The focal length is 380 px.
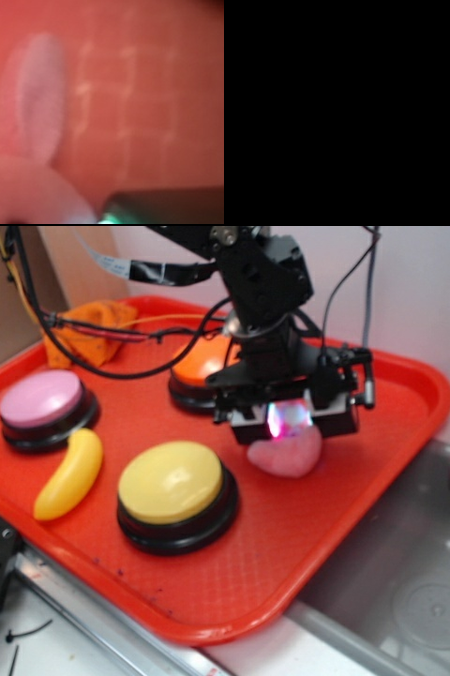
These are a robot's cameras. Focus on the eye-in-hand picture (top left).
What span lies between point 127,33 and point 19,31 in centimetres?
2.1

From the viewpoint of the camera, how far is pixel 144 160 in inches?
2.93

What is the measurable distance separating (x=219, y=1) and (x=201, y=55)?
1.1cm

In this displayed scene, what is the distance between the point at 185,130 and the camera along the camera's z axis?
7.7 cm

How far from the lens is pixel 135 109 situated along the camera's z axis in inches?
2.98

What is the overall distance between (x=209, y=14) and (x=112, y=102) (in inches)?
1.01

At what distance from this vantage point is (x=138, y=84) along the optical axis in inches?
3.02

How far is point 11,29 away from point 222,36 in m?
0.041

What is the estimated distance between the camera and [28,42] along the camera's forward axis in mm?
73

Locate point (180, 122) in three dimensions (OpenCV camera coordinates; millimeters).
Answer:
(12, 2, 77)

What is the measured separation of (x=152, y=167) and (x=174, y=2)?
0.106 ft

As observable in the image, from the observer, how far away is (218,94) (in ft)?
0.258

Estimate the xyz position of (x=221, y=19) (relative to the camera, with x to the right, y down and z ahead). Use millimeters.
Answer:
(21, -18, 81)

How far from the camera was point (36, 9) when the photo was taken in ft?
0.252

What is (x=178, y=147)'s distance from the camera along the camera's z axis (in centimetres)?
7.6

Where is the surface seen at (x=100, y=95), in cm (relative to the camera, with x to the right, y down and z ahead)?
(-0.2, -0.3, 7.5)

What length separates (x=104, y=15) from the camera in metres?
0.078
